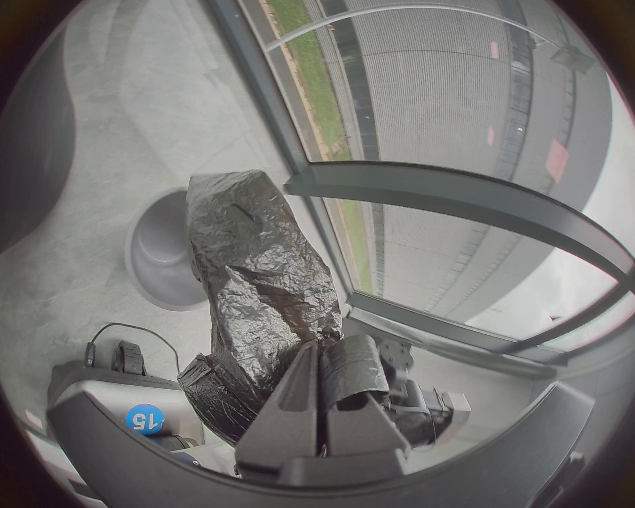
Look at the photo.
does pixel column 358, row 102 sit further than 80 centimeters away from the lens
Nope.
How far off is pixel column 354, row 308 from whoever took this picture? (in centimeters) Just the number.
203.5
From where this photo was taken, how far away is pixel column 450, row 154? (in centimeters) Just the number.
42.0
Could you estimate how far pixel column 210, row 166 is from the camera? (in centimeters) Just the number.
43.8
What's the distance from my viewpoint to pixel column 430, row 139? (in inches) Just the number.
16.7
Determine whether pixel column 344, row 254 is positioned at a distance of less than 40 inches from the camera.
Nope.
